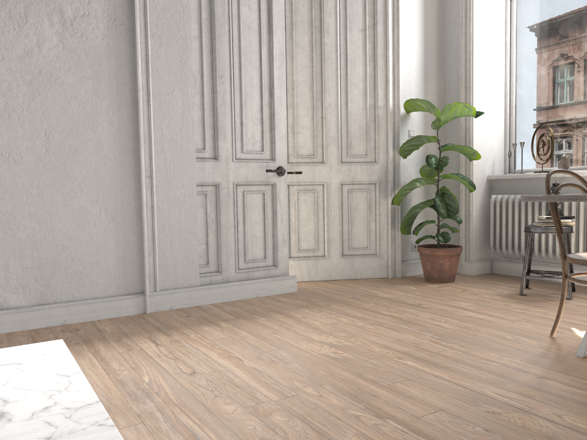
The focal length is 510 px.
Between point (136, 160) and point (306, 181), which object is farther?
point (306, 181)

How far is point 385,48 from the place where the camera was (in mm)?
4611

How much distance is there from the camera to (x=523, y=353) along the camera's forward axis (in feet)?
8.22

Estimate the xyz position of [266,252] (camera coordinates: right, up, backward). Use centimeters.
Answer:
(-21, -22, -407)

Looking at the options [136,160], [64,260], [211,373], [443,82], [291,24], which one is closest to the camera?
[211,373]

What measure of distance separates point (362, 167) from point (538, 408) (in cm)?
303

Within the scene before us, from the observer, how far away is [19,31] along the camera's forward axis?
3.07 metres

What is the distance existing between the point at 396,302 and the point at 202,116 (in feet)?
6.47

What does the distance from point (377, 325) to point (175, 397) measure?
4.67ft

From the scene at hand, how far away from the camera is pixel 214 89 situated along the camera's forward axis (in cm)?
377

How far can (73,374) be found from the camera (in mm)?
1205

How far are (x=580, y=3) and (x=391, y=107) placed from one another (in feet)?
5.86

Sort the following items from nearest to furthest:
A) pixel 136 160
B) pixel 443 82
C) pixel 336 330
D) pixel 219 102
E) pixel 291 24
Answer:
1. pixel 336 330
2. pixel 136 160
3. pixel 219 102
4. pixel 291 24
5. pixel 443 82

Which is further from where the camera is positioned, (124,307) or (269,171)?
(269,171)

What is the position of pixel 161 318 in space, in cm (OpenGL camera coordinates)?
(-87, -62, -336)

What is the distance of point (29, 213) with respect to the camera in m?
3.14

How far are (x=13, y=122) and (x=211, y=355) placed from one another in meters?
1.87

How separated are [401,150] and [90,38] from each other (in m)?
2.69

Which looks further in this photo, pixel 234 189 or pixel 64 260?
pixel 234 189

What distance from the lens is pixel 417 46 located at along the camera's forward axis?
4796 mm

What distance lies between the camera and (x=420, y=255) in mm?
4528

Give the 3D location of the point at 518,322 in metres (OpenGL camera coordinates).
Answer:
(1.36, -0.60, -3.08)

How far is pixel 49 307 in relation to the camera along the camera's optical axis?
3.19m
